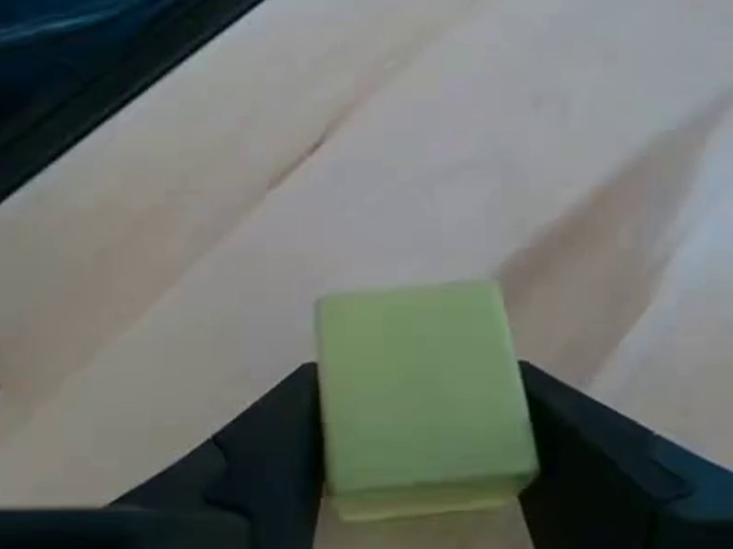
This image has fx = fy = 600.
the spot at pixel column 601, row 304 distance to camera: 5 inches.
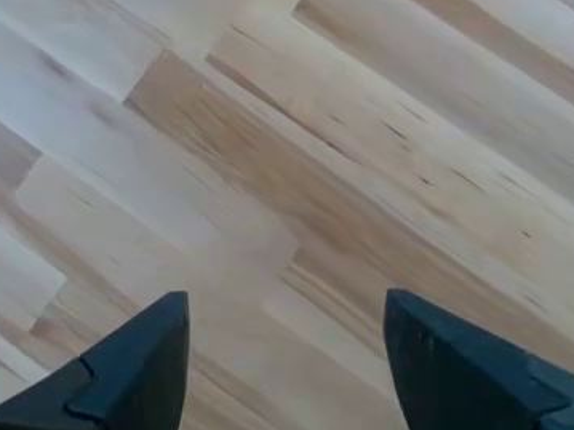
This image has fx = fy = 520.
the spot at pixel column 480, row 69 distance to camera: 11 inches.
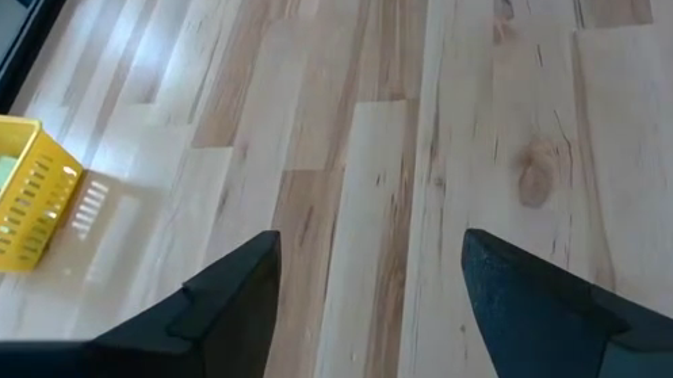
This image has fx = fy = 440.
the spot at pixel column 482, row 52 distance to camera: 11 inches.
